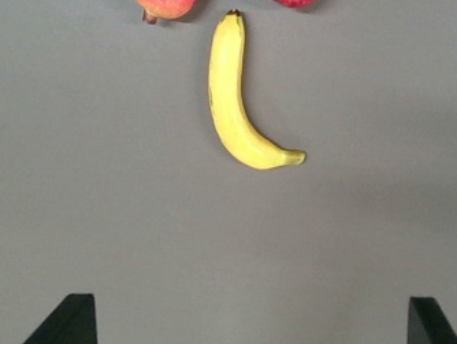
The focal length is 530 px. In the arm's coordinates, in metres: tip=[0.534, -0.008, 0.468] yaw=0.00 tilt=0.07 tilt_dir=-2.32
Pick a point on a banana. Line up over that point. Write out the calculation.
Banana: at (245, 144)
Spot straight below the gripper: (296, 120)
Offset right in the image ≈ -0.057 m
Offset up in the image ≈ -0.023 m
Image right, in the arm's axes = (cos(yaw), sin(yaw)) = (cos(0.00), sin(0.00)) = (1.000, 0.000)
Image up, in the arm's axes = (-sin(yaw), cos(yaw)) = (0.000, 1.000)
Move = offset right × image right + offset up × image up = -0.057 × (1.000, 0.000) + (-0.023) × (0.000, 1.000) = (-0.057, -0.023) m
Goal = tip + move = (0.534, -0.008) + (-0.057, -0.023) = (0.477, -0.031) m
Length of the move = √((-0.057)² + (-0.023)²) = 0.061 m
Lined up to begin with (within 0.02 m)? 0.061 ≥ 0.02, so no
